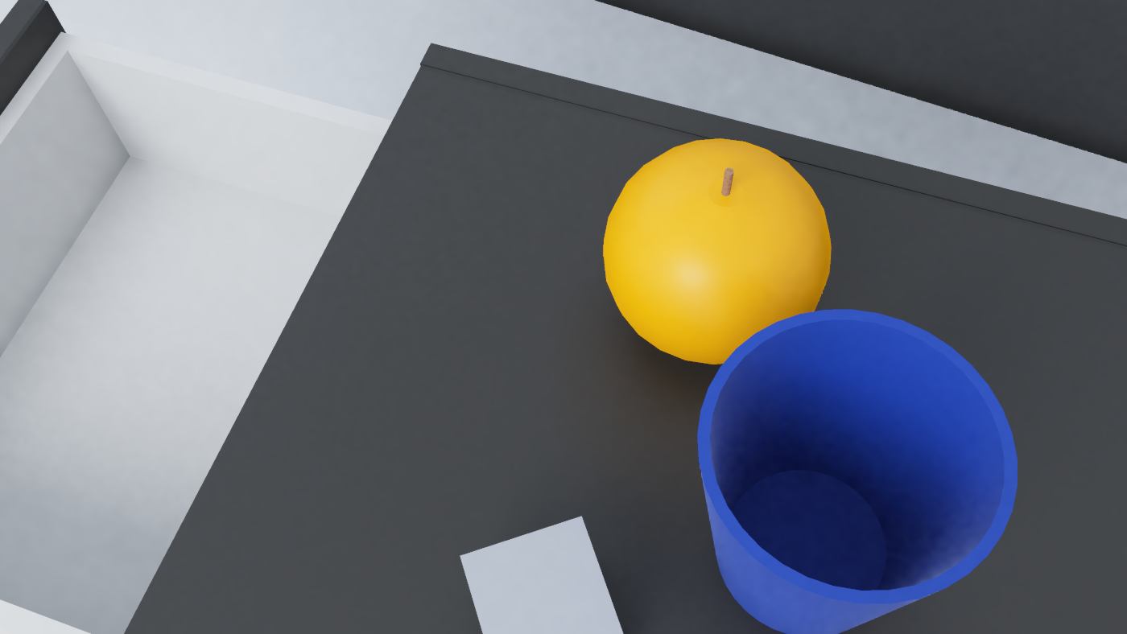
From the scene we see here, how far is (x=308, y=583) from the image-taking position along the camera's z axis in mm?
340

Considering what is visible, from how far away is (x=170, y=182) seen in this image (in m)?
0.539

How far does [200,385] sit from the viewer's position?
0.488 m

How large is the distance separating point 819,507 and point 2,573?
1.042 ft

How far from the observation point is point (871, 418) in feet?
1.044

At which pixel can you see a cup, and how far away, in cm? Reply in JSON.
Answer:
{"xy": [850, 469], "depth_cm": 34.0}

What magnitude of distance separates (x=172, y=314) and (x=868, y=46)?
1.784 ft

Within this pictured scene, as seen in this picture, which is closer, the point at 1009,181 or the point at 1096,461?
the point at 1096,461

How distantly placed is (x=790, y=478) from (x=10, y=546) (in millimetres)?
310

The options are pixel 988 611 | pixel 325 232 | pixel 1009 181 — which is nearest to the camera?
pixel 988 611

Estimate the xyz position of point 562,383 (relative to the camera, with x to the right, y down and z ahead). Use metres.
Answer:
(0.000, 0.021, 0.370)

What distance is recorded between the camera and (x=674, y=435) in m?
0.360

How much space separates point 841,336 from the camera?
295 millimetres

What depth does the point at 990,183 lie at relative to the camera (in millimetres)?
801

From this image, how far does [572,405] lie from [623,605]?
0.215ft

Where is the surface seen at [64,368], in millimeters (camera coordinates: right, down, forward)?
(-213, 22, 494)

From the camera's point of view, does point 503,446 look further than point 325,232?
No

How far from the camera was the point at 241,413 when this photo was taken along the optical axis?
36.8cm
